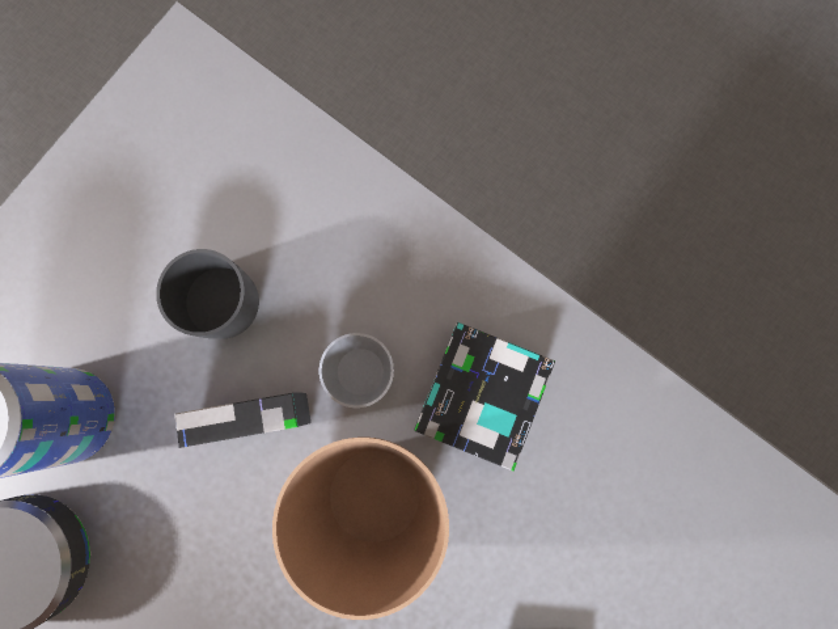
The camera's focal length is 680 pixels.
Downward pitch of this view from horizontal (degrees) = 83
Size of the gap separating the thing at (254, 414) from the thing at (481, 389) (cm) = 7.2
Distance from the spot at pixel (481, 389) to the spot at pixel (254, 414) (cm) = 14.5
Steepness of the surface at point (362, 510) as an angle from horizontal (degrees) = 0
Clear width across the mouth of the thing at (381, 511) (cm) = 8.9
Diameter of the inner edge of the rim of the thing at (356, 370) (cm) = 4.5
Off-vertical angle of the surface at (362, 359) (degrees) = 90
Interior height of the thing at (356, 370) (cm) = 3.1
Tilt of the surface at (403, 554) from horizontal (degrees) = 81
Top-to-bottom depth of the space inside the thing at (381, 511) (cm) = 11.1
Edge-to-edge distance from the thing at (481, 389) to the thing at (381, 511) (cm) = 1.5
